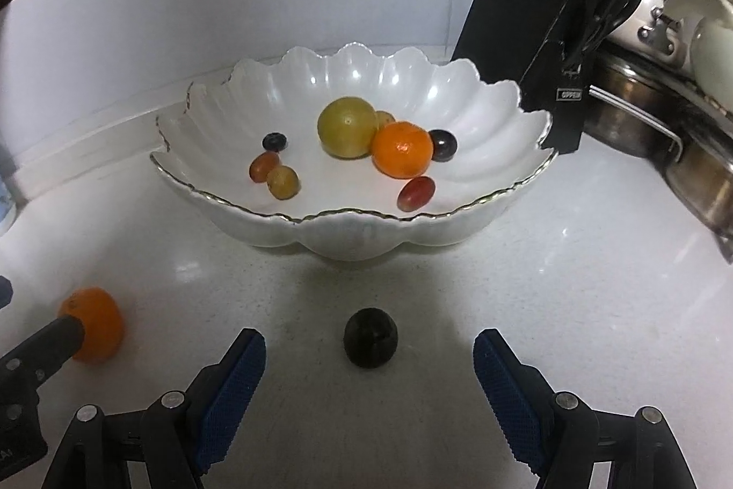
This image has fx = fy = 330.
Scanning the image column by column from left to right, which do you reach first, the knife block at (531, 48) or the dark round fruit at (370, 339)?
the dark round fruit
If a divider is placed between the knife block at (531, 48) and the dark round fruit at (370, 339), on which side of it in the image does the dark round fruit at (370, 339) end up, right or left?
left
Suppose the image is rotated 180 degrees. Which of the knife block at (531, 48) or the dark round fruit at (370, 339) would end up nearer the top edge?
the dark round fruit
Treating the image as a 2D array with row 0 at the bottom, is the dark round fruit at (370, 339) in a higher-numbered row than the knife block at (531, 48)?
no
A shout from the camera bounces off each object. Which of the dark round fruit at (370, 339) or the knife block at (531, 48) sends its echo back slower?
the knife block
